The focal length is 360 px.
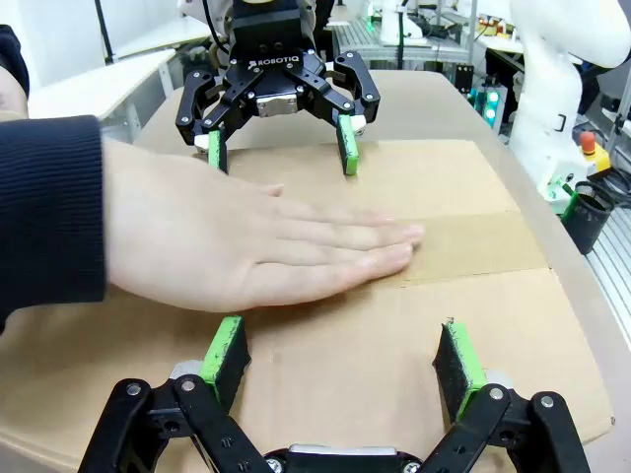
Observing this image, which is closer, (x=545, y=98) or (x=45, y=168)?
(x=45, y=168)

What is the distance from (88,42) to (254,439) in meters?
1.995

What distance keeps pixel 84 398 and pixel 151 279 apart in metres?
0.080

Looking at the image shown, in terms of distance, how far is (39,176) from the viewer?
0.093 meters

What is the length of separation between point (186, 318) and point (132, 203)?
0.245 feet

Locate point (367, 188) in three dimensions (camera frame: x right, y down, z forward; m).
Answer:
(0.034, -0.035, 0.233)

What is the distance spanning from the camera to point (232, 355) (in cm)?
12.5

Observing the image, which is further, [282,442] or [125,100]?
[125,100]

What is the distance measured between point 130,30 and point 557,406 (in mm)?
2441

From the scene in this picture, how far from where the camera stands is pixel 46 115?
0.800 metres

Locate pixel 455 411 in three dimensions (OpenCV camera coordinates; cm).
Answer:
(4.9, 5.9, 10.9)

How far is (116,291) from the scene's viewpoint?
0.609ft

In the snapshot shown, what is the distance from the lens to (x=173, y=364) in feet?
0.493

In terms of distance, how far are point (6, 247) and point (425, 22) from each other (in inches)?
77.84

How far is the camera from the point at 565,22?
0.380 m

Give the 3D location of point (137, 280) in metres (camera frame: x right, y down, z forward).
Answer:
(-0.067, 0.014, 0.122)

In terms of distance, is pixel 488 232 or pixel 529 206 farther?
pixel 529 206

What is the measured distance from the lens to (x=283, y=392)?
0.455 ft

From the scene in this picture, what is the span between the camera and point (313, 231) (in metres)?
0.171

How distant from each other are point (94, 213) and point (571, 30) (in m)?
0.632

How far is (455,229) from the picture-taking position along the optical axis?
201 millimetres

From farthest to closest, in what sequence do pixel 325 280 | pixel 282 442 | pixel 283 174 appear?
pixel 283 174 → pixel 325 280 → pixel 282 442

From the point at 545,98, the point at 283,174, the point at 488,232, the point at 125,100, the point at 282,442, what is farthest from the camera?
the point at 125,100
